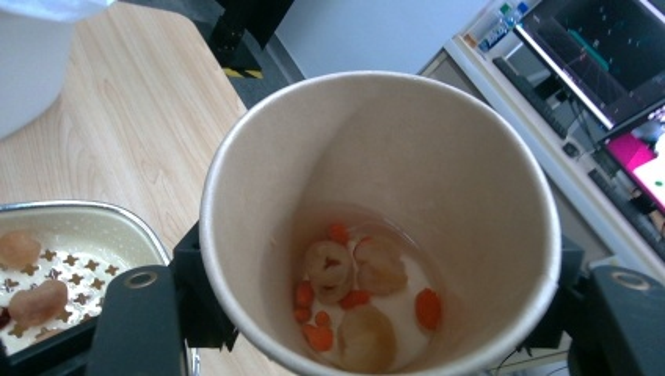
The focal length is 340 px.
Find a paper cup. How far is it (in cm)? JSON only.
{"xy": [439, 157], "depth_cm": 9.7}
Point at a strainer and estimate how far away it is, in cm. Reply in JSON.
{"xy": [49, 242], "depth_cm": 20.1}
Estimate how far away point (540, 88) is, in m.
1.625
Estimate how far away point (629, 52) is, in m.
1.311
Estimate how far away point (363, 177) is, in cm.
11.9
